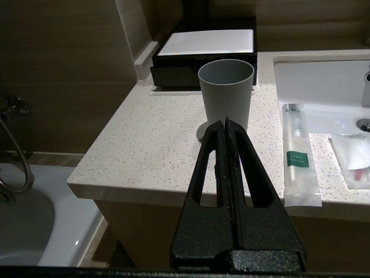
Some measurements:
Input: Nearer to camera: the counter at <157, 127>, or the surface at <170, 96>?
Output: The closer one is the counter at <157, 127>.
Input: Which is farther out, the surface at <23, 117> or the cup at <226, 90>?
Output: I think the surface at <23, 117>.
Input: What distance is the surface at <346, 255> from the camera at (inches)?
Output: It's roughly 14.7 inches from the lens.
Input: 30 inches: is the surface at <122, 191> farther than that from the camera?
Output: no
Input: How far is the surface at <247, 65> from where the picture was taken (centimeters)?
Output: Around 35.1 centimeters.
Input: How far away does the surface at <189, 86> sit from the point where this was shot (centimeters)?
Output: The depth is 53.2 centimeters.
